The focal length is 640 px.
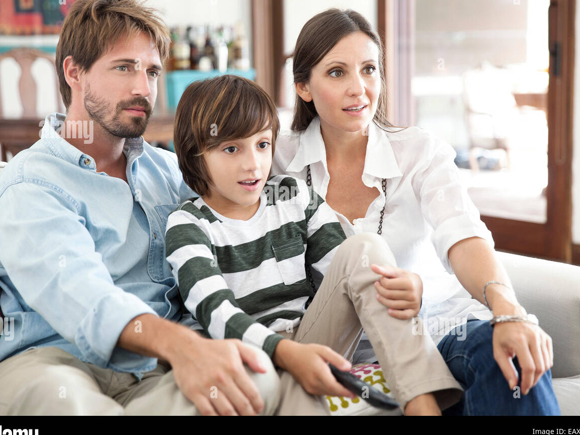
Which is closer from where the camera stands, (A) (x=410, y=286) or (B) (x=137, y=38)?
(A) (x=410, y=286)

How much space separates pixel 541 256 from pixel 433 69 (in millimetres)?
1424

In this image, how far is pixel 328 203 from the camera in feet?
5.19

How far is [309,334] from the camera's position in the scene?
126cm

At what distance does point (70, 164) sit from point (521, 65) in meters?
2.94

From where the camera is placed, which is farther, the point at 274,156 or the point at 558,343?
the point at 274,156

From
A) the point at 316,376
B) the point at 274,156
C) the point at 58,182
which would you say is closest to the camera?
the point at 316,376

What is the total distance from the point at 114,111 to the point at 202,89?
204 millimetres

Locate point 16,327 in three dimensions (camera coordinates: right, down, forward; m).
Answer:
(-0.54, 0.22, 1.25)

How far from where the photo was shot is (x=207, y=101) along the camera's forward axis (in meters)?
1.35

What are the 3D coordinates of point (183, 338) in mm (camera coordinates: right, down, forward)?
(-171, 195, 1029)

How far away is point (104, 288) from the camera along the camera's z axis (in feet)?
3.58

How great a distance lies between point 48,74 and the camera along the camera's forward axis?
4.59 meters

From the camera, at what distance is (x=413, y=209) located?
1.55 metres

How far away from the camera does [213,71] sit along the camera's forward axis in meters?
4.48

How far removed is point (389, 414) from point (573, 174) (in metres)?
2.50

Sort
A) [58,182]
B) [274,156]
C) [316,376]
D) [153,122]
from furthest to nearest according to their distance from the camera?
[153,122] > [274,156] > [58,182] > [316,376]

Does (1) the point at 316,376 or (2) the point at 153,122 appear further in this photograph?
(2) the point at 153,122

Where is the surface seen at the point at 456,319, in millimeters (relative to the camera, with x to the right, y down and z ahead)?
(363, 224, 1393)

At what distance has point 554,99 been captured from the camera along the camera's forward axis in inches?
129

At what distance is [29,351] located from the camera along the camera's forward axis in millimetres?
1193

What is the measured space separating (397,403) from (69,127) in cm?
94

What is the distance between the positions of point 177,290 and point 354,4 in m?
3.64
